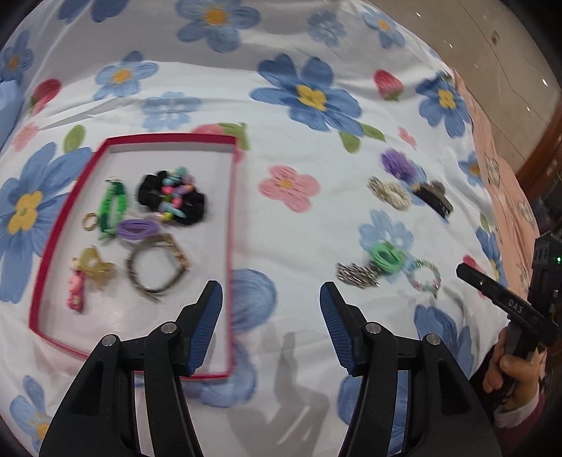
**Question:** Is the red-rimmed tray at (229, 196) set back farther from the camera than point (99, 333)? Reply YES or NO.
**Answer:** YES

**Question:** Depth of point (114, 327) from the viewer?
**Answer:** 0.146 m

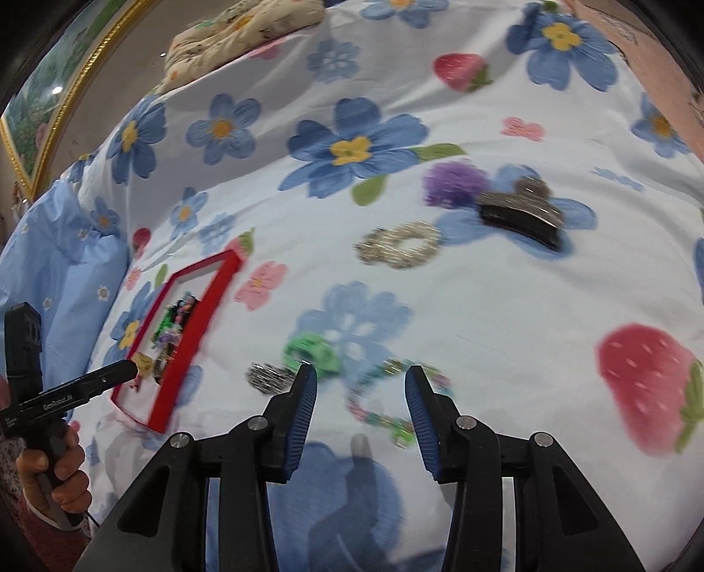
**Question:** Is point (258, 199) set back farther from the camera than the sparkly scrunchie at (400, 245)? Reply YES or NO.
**Answer:** YES

**Question:** Depth of point (182, 354) from the viewer?
**Answer:** 0.283 m

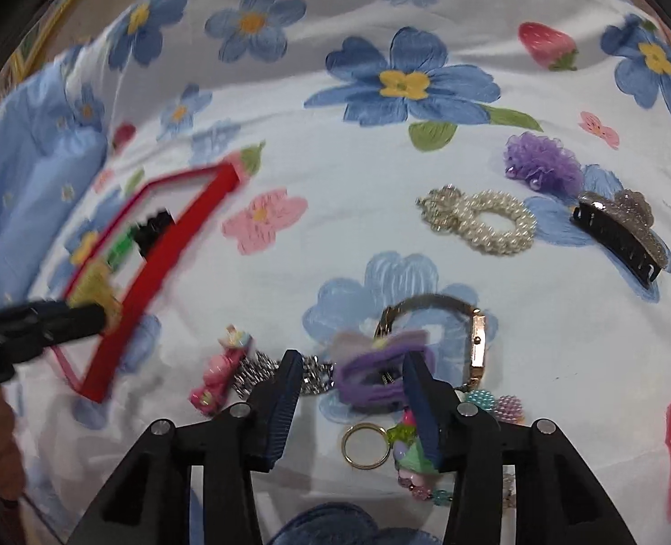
**Question:** Is the purple fabric flower at (543, 161) set back farther from the camera than the gold watch at (473, 337)? Reply YES or NO.
**Answer:** YES

**Question:** Depth of the purple hair clip at (380, 373) from the viewer?
**Answer:** 0.129 m

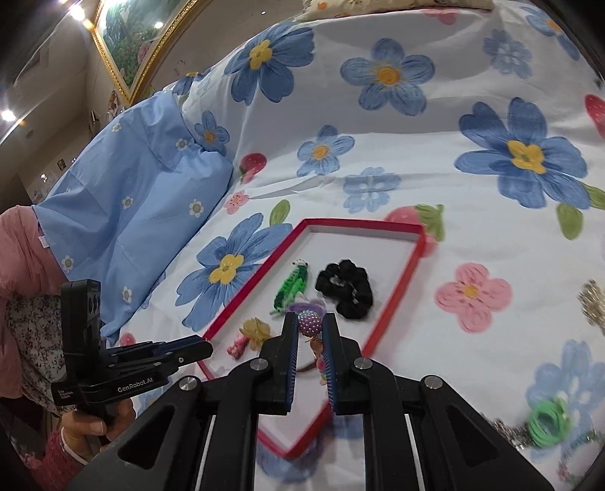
**Question:** Is the blue pillow at (129, 212) set back farther from the camera than the tray at (401, 291)? Reply YES or NO.
**Answer:** YES

**Question:** Depth of point (241, 279) from the viewer?
**Answer:** 0.392 m

